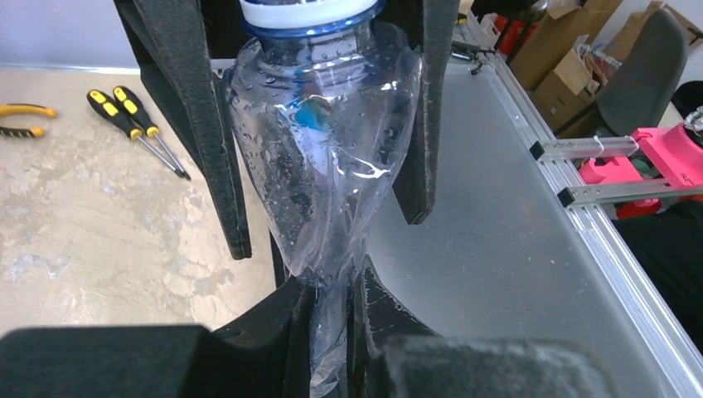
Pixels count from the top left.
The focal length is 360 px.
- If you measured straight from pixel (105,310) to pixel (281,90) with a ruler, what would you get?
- Best guess: 0.43 m.
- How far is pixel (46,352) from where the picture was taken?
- Looks like 0.03 m.
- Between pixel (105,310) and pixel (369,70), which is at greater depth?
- Pixel (105,310) lies farther out.
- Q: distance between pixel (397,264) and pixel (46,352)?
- roughly 0.50 m
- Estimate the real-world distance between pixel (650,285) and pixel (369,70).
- They're about 0.72 m apart.
